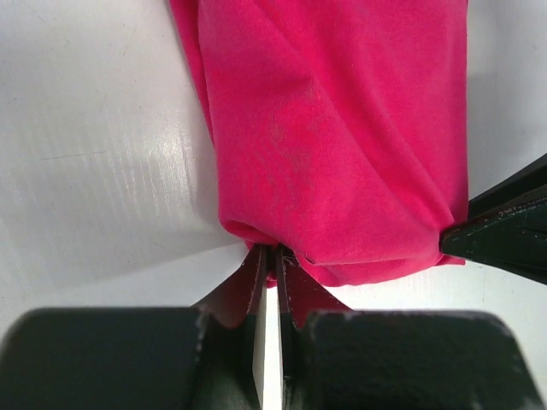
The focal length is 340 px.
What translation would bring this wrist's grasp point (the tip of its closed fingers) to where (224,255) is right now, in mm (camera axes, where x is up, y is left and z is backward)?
(-2, 19, -2)

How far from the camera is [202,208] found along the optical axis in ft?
0.470

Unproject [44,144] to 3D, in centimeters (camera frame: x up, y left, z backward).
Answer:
(2.5, 8.1, -11.8)

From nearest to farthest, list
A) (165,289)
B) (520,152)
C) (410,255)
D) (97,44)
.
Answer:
1. (97,44)
2. (165,289)
3. (410,255)
4. (520,152)

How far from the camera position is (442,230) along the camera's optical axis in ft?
0.598

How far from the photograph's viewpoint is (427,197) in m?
0.172

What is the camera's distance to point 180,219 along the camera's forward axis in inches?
5.51

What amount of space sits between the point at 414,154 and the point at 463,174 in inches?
1.63

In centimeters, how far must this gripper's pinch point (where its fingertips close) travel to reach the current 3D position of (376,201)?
5.9

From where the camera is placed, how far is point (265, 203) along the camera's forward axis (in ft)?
0.460

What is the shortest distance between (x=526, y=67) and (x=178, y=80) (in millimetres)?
212

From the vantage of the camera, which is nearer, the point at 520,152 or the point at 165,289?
the point at 165,289

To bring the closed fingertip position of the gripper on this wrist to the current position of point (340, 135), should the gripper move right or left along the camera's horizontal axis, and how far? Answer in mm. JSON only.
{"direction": "right", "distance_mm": 33}

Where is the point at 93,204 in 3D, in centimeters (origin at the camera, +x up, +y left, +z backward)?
(0.4, 6.7, -12.6)

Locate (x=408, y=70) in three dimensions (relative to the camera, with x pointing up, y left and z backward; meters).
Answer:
(0.070, -0.068, -0.161)

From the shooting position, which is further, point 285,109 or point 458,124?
point 458,124

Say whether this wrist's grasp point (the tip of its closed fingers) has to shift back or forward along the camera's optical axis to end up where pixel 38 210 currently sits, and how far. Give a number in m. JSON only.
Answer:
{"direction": "back", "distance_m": 0.029}

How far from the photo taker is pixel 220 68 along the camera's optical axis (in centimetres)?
13.2

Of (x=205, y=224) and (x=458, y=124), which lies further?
(x=458, y=124)

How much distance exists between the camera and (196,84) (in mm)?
134

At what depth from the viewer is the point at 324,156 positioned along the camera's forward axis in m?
0.145

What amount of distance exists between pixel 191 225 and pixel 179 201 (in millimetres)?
12

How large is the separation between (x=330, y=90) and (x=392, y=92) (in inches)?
1.36

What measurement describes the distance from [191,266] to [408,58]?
14.3cm

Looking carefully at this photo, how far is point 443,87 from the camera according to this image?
17.2 centimetres

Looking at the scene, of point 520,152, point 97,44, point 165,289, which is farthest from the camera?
point 520,152

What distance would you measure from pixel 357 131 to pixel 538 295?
0.216m
